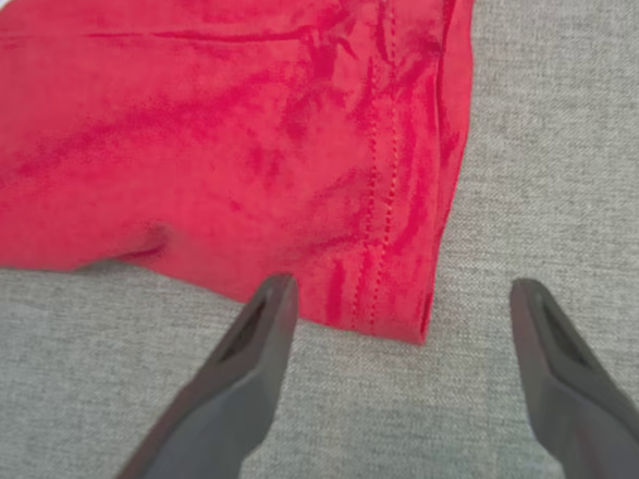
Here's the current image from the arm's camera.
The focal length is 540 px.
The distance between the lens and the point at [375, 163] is 14 cm.
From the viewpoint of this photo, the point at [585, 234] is 14 cm away.
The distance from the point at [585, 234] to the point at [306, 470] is 10 cm.
